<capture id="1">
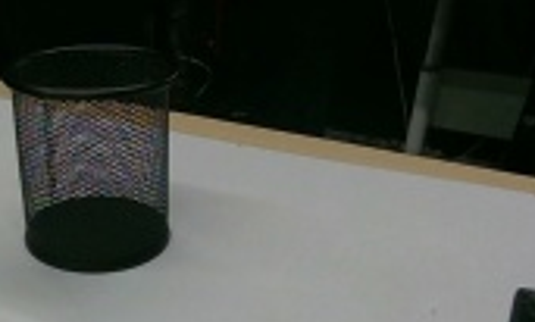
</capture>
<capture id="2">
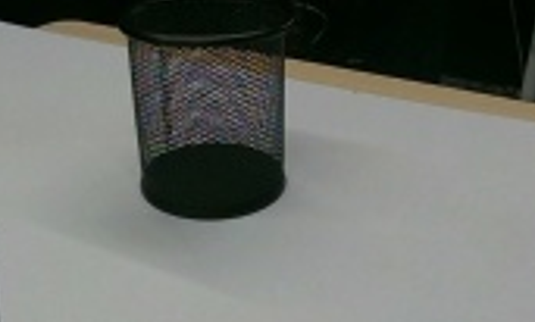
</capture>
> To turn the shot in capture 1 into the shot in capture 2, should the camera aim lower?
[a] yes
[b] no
[a] yes
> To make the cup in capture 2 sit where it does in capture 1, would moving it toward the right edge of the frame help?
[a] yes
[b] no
[b] no
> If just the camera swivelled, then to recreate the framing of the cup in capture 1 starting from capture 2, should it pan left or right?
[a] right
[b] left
[a] right
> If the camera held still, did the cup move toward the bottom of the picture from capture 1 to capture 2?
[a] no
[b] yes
[a] no
